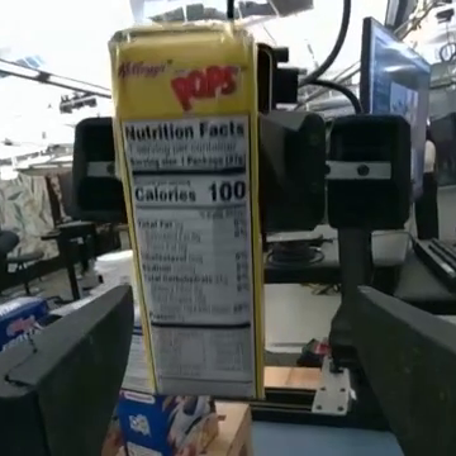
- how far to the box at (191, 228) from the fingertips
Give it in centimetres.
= 2.8
